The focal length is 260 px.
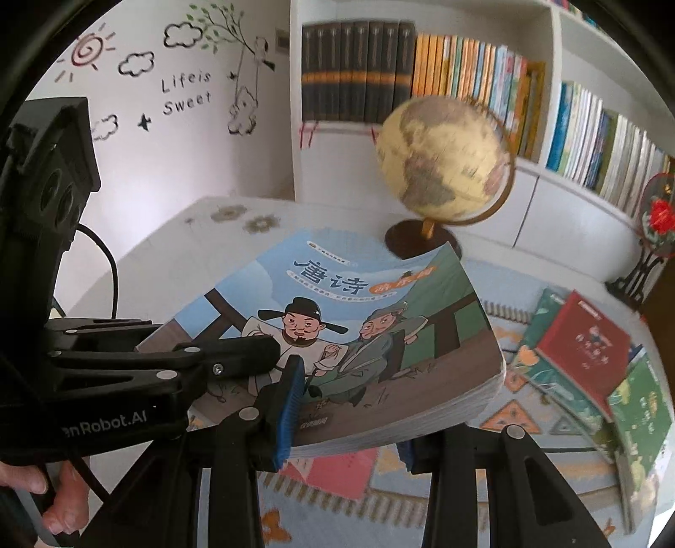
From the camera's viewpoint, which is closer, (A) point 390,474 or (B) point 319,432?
(B) point 319,432

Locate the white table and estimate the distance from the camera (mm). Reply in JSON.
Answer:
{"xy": [169, 253], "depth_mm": 418}

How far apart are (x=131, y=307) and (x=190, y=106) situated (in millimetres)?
1537

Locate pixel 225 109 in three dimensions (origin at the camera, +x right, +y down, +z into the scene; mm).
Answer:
(-821, -1348, 1349)

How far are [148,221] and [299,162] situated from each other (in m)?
1.23

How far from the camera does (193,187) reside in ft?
4.65

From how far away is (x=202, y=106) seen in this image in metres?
1.15

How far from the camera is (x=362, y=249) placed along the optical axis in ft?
1.37

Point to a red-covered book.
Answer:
(586, 346)

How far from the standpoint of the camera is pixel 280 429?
0.07 m

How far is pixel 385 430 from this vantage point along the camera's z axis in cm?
6.5

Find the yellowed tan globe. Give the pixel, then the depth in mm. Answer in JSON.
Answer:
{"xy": [442, 156], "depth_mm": 248}

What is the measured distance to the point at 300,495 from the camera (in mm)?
169

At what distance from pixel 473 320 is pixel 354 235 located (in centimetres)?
38.9

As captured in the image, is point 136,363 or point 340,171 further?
point 340,171

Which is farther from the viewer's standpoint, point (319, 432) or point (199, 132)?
point (199, 132)

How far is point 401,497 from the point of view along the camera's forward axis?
0.17 m

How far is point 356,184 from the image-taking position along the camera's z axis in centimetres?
49.4

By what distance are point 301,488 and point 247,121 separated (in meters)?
2.25

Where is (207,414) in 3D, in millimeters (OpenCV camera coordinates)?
(-60, 52, 97)

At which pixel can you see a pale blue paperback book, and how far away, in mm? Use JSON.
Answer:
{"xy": [338, 321], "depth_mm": 161}
